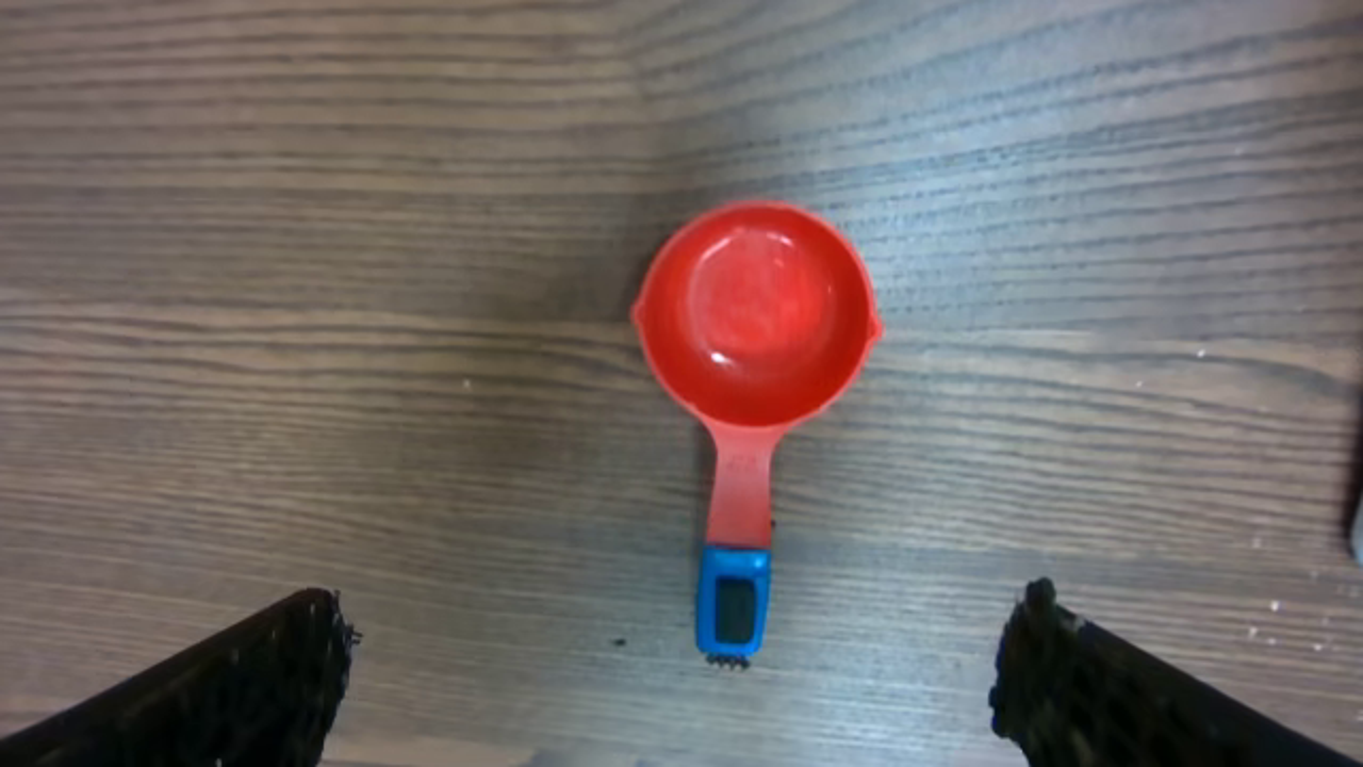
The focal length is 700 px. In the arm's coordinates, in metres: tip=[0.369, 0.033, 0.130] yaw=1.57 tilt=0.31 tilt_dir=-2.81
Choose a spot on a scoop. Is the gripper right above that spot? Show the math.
Scoop: pixel (754, 309)
Going straight down, the gripper lands at: (720, 443)
Offset right in the picture ≈ 0.009 m
Offset up in the picture ≈ 0.037 m
Picture right, in the arm's axes = (cos(yaw), sin(yaw)) = (cos(1.57), sin(1.57)) = (0.001, 1.000)
Picture up, in the arm's axes = (-sin(yaw), cos(yaw)) = (-1.000, 0.001)
Move = offset right · picture right + offset up · picture up = 0.009 · (0.001, 1.000) + 0.037 · (-1.000, 0.001) = (-0.037, 0.009) m
Target = tip + move = (0.369, 0.033) + (-0.037, 0.009) = (0.332, 0.042) m
Distance to move = √((-0.037)² + 0.009²) = 0.038 m
Lined up (within 0.02 m)? 0.038 ≥ 0.02, so no
